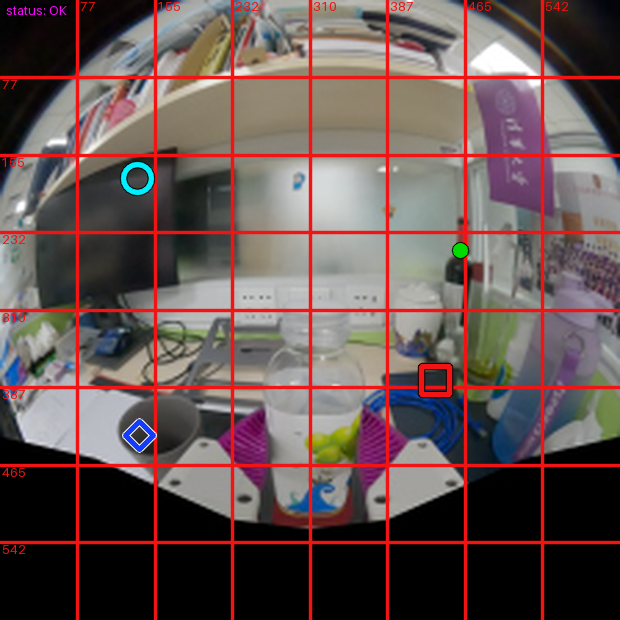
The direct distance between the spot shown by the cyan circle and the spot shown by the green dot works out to 720 mm.
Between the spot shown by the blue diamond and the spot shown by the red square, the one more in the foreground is the spot shown by the blue diamond.
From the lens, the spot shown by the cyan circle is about 372 mm away.
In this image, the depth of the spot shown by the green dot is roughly 412 mm.
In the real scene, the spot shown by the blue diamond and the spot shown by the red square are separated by 441 mm, point to point.
